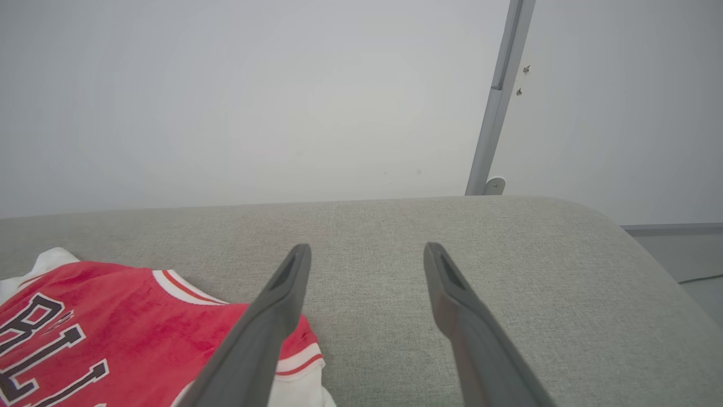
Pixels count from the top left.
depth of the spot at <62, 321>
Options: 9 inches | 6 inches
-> 9 inches
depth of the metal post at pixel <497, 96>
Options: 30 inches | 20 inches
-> 20 inches
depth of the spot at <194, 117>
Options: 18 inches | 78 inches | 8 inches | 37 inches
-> 18 inches
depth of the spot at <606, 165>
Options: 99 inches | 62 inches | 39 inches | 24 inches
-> 24 inches
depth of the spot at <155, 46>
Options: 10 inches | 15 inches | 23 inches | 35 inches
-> 15 inches
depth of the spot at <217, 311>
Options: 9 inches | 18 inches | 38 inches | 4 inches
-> 9 inches
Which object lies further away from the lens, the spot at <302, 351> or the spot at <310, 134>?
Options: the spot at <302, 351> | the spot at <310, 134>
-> the spot at <310, 134>
